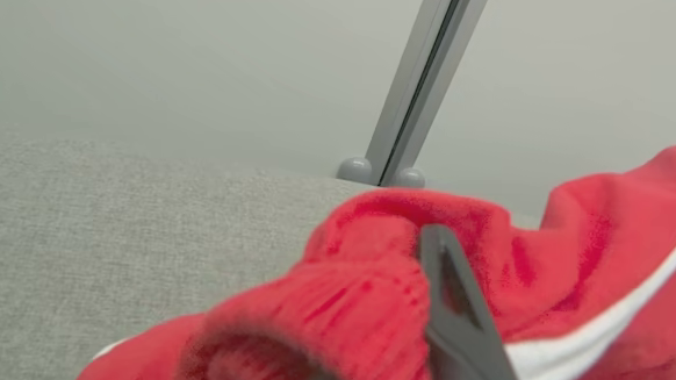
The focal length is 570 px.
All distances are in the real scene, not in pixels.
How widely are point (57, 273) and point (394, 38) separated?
1.516ft

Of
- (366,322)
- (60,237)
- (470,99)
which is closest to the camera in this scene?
(366,322)

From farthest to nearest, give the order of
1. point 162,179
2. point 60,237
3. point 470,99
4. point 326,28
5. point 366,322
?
point 470,99 > point 326,28 > point 162,179 > point 60,237 > point 366,322

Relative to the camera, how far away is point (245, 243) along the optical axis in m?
0.283

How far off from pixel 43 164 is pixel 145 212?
2.39 inches

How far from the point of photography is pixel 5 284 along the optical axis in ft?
0.731

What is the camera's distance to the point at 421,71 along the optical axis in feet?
2.122

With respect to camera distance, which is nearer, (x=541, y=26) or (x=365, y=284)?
(x=365, y=284)

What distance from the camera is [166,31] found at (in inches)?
23.38

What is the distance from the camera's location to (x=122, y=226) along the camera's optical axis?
27.1 cm

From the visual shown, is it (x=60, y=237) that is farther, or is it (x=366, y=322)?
(x=60, y=237)

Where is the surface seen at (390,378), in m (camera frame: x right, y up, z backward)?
(0.007, -0.023, -0.070)

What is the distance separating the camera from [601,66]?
65.9 centimetres

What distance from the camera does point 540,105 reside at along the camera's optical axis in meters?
0.682

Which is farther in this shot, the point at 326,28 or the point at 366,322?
the point at 326,28

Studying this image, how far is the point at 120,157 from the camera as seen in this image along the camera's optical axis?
33.1cm

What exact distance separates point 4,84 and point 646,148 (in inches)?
29.64

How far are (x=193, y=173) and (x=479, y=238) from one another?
0.249 metres

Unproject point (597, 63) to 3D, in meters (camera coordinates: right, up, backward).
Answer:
(0.312, 0.154, -0.655)

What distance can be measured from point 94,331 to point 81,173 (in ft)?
0.377

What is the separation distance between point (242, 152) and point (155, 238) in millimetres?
409

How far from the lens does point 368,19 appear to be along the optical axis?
604 mm

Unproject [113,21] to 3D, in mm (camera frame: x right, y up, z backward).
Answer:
(-211, 160, -584)
